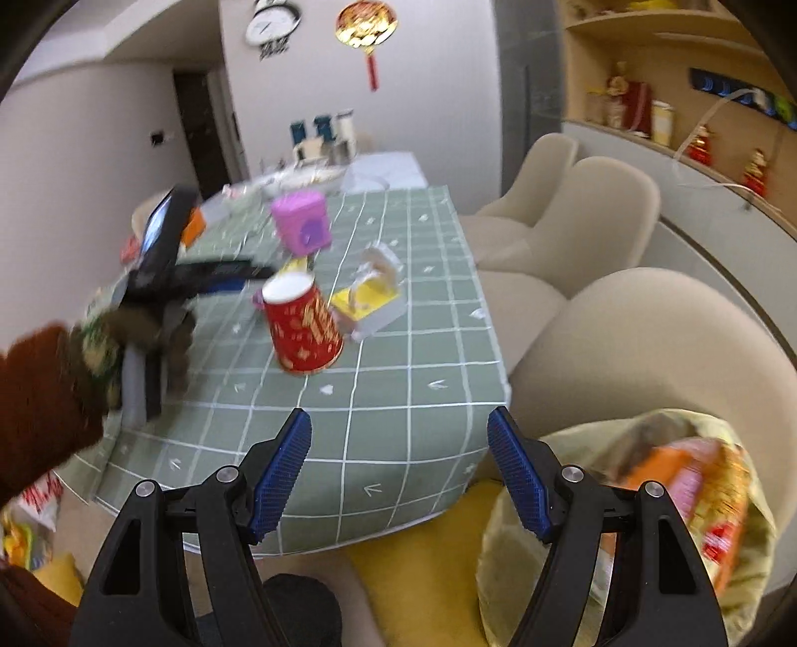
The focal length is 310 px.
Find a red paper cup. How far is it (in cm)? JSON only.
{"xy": [308, 342], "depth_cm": 27.4}
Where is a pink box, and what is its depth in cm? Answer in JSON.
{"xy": [300, 214], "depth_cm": 42.3}
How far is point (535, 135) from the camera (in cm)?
126.2
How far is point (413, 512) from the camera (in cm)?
25.5
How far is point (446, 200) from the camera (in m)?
0.611
